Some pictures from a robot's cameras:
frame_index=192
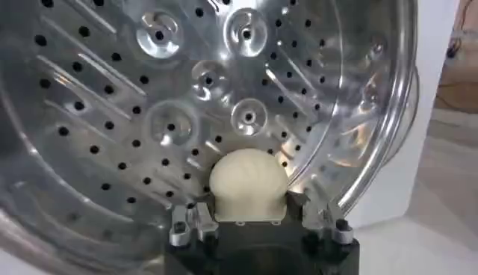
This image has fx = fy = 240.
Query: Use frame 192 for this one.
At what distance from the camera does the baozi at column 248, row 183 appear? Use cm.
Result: about 19.7 cm
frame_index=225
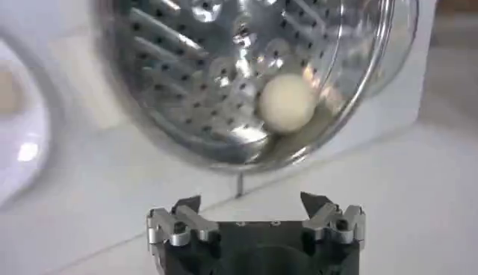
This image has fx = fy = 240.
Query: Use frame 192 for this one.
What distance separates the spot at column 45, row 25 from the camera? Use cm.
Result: about 15.8 cm
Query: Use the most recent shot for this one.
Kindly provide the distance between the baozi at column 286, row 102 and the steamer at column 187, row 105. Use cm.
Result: about 12.1 cm
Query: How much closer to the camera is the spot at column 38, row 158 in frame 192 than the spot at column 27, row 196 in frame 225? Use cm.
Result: 21.7 cm
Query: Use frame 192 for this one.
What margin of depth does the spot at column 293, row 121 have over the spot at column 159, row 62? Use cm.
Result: about 5.9 cm
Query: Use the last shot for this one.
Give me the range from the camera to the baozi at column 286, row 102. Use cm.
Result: about 29.6 cm
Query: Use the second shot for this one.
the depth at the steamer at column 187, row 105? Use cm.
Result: about 29.1 cm
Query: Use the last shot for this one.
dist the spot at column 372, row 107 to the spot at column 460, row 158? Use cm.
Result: about 22.0 cm
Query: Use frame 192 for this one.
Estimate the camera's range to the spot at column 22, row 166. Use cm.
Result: about 15.9 cm
